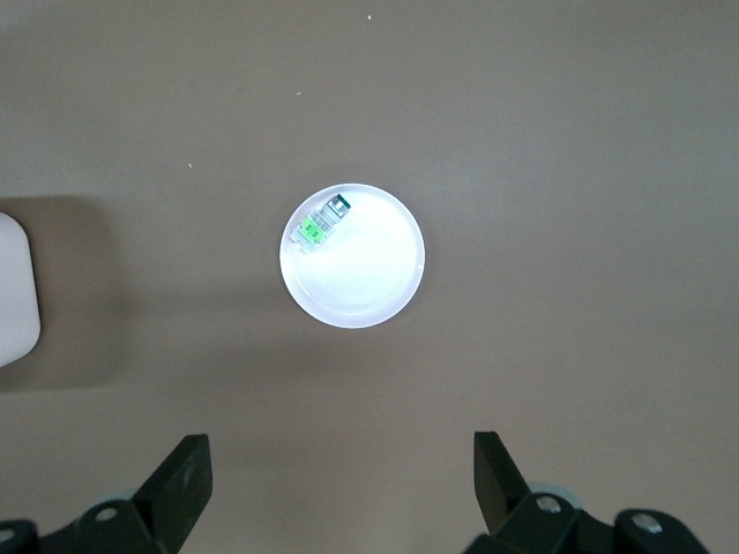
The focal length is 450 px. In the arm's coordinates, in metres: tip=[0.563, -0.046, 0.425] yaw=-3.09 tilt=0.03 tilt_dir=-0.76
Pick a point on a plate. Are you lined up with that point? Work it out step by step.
Plate: pixel (352, 283)
Going straight down, the gripper lands at: (367, 293)
Offset right in the image ≈ -0.019 m
Offset up in the image ≈ 0.014 m
Image right, in the arm's axes = (cos(yaw), sin(yaw)) = (cos(-3.09), sin(-3.09)) = (-0.999, -0.052)
Image up, in the arm's axes = (-sin(yaw), cos(yaw)) = (0.052, -0.999)
Move = offset right · image right + offset up · image up = -0.019 · (-0.999, -0.052) + 0.014 · (0.052, -0.999) = (0.020, -0.013) m
New position = tip + move = (0.563, -0.046) + (0.020, -0.013) = (0.583, -0.059) m
Length of the move = √(0.020² + (-0.013)²) = 0.024 m
Lined up (within 0.02 m)? 0.024 ≥ 0.02, so no
